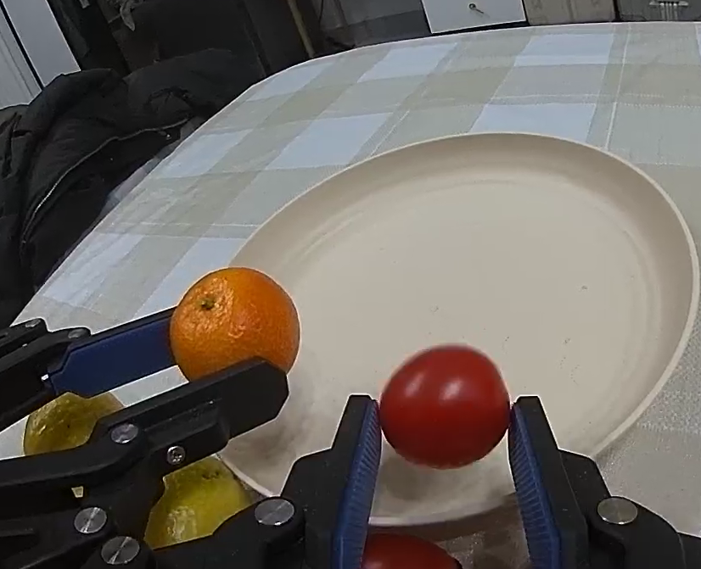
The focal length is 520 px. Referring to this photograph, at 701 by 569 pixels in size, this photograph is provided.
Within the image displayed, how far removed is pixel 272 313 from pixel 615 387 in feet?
0.35

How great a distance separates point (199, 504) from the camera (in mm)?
130

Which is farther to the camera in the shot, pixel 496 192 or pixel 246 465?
pixel 496 192

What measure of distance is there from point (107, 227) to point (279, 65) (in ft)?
7.71

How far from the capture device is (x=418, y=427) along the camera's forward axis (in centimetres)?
10.6

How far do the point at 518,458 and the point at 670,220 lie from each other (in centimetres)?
12.0

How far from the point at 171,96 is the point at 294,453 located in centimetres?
88.9

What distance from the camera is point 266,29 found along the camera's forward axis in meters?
2.41

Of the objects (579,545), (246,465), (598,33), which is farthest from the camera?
(598,33)

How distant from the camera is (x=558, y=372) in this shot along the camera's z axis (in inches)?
6.31

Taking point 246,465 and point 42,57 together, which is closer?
point 246,465

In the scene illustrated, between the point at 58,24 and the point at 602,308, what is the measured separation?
12.580 feet

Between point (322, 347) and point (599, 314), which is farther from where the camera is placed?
point (322, 347)

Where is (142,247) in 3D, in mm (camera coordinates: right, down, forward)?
(-160, -28, 375)

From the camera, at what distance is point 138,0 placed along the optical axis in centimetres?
257.6

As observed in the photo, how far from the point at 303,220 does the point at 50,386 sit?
151 mm

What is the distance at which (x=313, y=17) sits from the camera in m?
2.66

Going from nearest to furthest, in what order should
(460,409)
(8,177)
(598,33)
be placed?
(460,409) → (598,33) → (8,177)

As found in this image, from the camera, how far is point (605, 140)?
25.8 centimetres

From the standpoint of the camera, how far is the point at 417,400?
0.11 meters

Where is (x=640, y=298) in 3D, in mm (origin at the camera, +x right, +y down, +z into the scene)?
(102, 5, 165)

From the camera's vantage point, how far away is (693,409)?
13.4 cm

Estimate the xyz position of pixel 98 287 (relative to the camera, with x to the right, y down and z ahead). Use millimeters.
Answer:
(-192, 2, 360)
